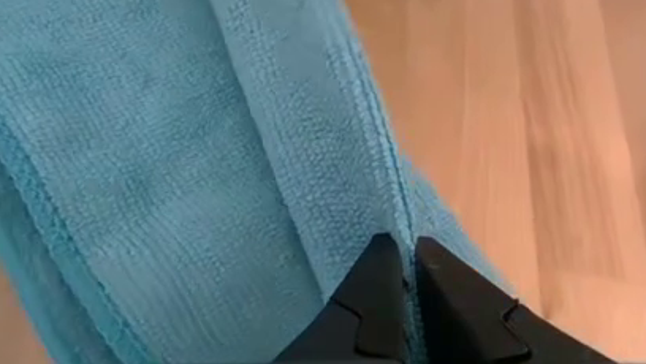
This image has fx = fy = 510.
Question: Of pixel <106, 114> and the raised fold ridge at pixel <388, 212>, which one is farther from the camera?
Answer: It's pixel <106, 114>.

